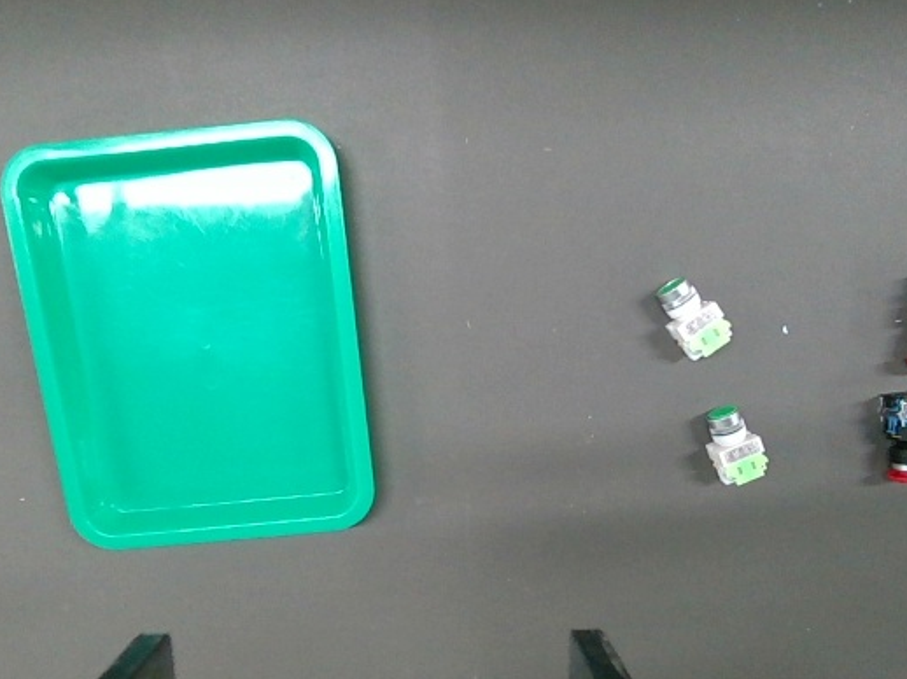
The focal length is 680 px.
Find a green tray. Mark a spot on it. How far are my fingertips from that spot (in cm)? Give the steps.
Where the fingertips would meet: at (374, 676), depth ≈ 16.4 cm
Green tray: at (184, 256), depth ≈ 55.8 cm
Forward = object depth - fingertip depth = 55.8 - 16.4 = 39.4 cm
Right of the fingertips ≈ -18.1 cm
Down from the fingertips ≈ -19.8 cm
Total distance = √(forward² + right² + down²) = √(39.4² + (-18.1)² + (-19.8)²) = 47.7 cm
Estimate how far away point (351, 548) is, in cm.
61.3
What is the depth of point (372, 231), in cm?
55.4
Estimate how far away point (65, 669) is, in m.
0.642
